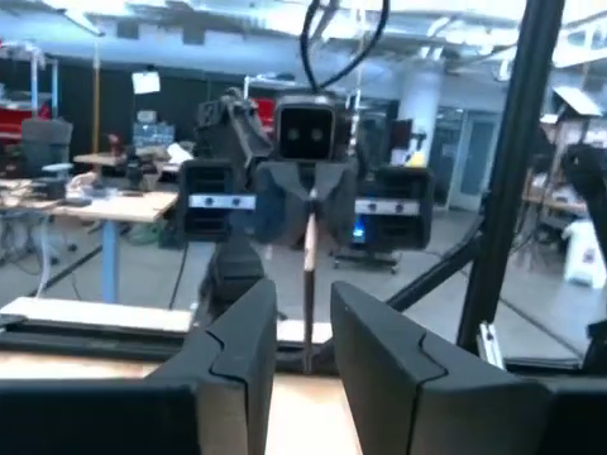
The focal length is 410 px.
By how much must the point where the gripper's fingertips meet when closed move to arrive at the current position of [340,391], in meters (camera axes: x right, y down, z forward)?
(0.051, 0.210, 0.468)

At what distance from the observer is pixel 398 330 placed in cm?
7.7

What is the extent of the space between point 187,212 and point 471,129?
5078mm

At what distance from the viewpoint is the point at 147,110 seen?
4.389 metres

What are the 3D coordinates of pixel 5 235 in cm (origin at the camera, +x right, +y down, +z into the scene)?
(-245.9, 6.8, 315.0)

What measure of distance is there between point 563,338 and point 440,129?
8.570 feet

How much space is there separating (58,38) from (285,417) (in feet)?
16.654

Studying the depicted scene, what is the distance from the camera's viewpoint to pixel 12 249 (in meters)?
3.105

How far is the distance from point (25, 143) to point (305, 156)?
138.61 inches

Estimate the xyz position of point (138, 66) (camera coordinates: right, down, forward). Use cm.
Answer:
(-182.1, -177.7, 436.1)

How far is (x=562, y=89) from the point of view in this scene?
457.7 cm

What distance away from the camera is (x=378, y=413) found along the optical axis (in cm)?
7.5

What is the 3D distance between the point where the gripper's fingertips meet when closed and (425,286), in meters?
0.516

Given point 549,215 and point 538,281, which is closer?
point 538,281

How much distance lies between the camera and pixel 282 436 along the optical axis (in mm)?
472

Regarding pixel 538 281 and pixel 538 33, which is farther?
pixel 538 281

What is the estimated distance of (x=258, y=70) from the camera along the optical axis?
4.640 m

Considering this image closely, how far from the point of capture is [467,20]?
4.673 meters

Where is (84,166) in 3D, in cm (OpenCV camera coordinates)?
(-210.5, -58.8, 374.4)

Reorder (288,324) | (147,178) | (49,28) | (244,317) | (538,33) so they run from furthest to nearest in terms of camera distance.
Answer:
(49,28), (147,178), (288,324), (538,33), (244,317)

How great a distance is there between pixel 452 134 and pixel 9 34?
498.6cm

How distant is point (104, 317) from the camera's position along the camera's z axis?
0.667 metres

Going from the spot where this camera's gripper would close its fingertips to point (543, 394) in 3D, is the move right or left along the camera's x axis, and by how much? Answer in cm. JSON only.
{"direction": "right", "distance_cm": 2.0}

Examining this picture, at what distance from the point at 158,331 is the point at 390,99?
459.9 cm

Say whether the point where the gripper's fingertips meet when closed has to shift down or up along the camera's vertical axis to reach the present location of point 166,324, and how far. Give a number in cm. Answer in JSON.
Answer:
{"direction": "down", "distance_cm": 14.5}

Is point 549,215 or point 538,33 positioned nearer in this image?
point 538,33

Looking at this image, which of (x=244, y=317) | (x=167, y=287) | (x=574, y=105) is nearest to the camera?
(x=244, y=317)
